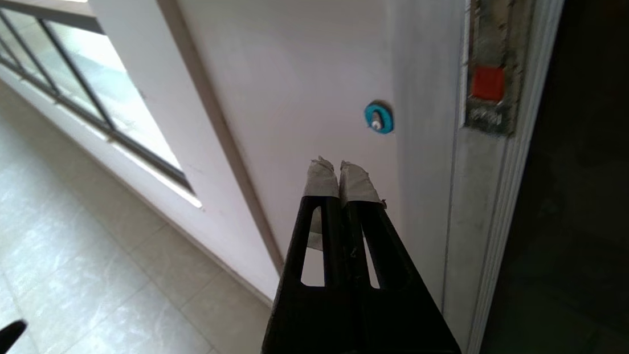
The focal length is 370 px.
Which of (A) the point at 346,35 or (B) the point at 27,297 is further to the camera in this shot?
(B) the point at 27,297

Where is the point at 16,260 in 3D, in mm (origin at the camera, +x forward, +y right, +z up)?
(2307, -1953, -544)

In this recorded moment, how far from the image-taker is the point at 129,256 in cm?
209.6

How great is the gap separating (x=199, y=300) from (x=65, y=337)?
2.437ft

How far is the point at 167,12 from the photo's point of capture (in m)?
0.713

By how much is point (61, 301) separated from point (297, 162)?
198.4 cm

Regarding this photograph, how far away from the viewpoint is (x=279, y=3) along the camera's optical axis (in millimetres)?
522

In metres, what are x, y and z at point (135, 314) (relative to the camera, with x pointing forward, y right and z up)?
(1.807, -0.913, -0.697)

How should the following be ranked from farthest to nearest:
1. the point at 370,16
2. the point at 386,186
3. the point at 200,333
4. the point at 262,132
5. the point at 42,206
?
the point at 42,206, the point at 200,333, the point at 262,132, the point at 386,186, the point at 370,16

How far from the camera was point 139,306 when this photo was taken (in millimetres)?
1833

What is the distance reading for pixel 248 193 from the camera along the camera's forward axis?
101.5 centimetres

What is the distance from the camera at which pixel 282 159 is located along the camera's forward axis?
789mm

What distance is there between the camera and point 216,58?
28.77 inches

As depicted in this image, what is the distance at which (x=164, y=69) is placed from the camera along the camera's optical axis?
846mm

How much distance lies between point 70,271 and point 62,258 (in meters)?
0.151

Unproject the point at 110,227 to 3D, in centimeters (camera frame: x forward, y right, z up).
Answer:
(230.4, -131.5, -32.2)

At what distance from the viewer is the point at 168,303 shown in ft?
5.923

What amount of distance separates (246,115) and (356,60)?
353 mm

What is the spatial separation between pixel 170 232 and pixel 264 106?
1.693 metres

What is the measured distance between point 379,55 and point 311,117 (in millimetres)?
197

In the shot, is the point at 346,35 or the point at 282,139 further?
the point at 282,139

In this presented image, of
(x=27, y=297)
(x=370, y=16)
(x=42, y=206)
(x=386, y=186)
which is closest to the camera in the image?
(x=370, y=16)

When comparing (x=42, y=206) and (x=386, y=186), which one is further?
(x=42, y=206)
